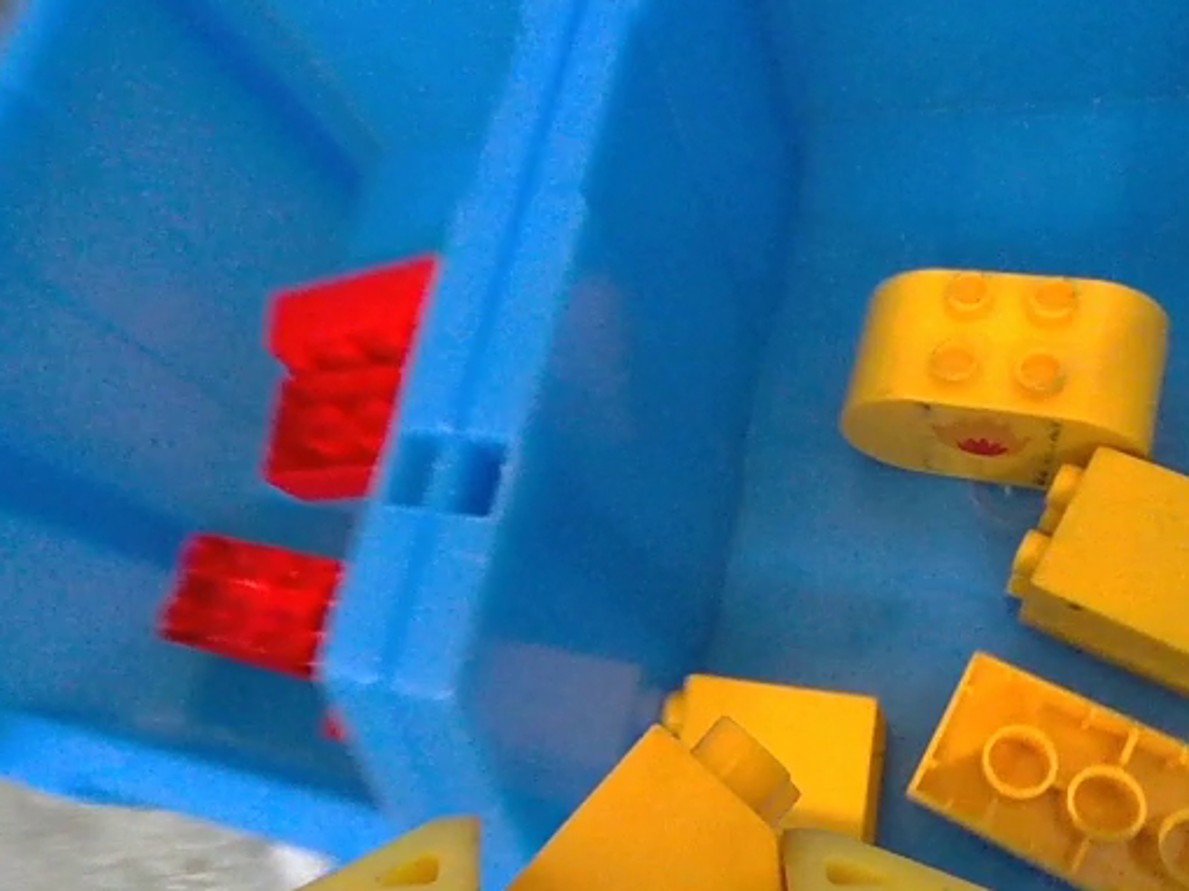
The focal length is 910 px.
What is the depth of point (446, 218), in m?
0.295
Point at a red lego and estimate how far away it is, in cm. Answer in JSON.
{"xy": [248, 602], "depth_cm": 24.6}
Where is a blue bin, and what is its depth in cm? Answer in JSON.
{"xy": [667, 176], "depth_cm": 16.7}
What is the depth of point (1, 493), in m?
0.211
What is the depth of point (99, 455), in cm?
23.3
